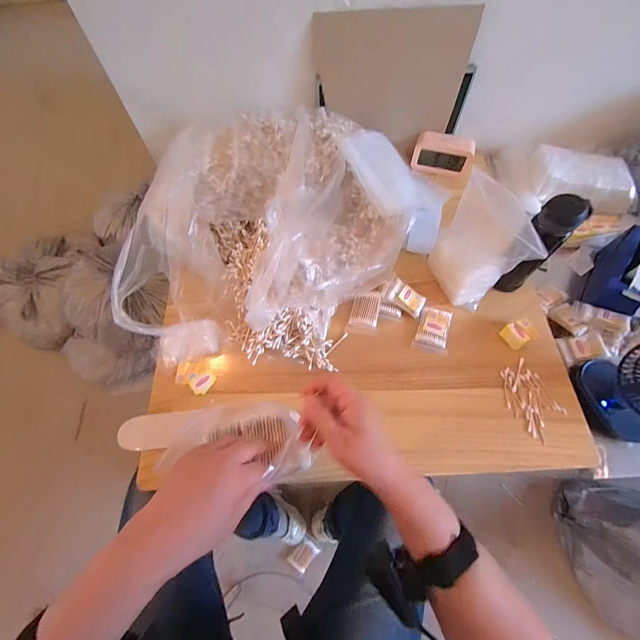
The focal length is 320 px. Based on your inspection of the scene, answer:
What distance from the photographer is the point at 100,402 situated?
1089 mm

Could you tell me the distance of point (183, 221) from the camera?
604 millimetres

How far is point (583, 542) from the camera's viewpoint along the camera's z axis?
2.960ft

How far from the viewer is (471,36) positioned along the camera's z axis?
61.4 cm

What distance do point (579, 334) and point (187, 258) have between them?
790mm

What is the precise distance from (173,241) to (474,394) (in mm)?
619

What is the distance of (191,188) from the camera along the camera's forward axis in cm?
59.7

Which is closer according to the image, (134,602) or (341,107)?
(134,602)

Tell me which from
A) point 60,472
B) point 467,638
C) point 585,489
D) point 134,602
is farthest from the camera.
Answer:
point 60,472

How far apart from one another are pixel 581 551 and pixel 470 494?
30.3 centimetres

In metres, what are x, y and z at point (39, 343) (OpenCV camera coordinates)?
(-0.984, 0.082, 1.108)

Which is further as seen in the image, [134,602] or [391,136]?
[391,136]

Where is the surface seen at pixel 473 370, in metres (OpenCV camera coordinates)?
(0.287, 0.094, 0.603)

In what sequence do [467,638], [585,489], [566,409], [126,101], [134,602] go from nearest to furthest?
[134,602]
[467,638]
[566,409]
[126,101]
[585,489]

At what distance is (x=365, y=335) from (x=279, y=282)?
194mm

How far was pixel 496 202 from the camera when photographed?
0.506 metres

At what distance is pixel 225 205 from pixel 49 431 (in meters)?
1.017

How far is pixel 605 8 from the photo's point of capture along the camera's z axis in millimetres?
1388

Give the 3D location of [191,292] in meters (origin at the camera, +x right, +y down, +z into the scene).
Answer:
(-0.260, -0.056, 0.643)

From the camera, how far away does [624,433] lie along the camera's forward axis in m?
0.592

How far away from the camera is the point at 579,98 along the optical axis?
163.0cm

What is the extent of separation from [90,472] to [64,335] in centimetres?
49.6

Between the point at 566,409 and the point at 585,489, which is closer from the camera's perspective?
the point at 566,409
